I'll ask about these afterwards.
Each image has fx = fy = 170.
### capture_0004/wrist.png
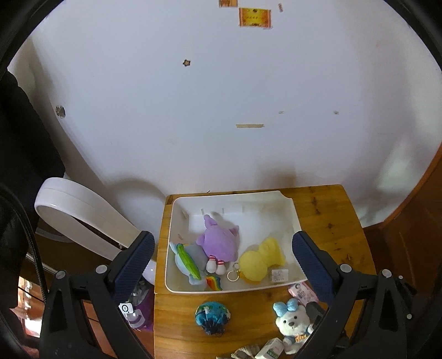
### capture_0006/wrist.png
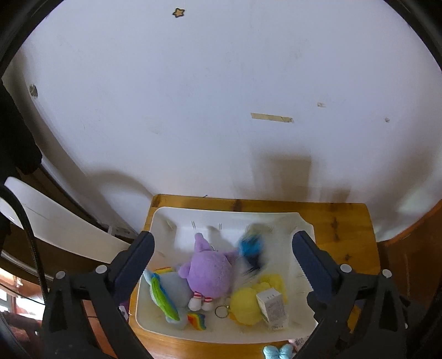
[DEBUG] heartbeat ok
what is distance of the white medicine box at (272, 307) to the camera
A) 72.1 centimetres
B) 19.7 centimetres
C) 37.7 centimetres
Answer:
B
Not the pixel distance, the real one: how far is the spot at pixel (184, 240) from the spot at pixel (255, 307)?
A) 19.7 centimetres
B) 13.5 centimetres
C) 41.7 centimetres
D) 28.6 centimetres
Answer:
A
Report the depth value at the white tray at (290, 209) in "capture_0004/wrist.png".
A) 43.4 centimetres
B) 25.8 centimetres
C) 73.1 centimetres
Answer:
A
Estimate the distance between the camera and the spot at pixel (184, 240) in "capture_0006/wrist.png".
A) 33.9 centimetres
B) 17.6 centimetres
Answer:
A
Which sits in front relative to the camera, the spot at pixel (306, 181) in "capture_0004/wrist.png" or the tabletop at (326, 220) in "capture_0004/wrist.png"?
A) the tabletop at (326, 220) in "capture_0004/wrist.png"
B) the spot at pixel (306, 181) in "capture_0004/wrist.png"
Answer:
A
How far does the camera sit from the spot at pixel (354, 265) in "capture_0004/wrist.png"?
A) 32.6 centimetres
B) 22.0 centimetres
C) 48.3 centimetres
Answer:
A
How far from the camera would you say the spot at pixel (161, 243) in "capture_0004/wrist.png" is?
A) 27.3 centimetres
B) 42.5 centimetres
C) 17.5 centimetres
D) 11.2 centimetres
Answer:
B
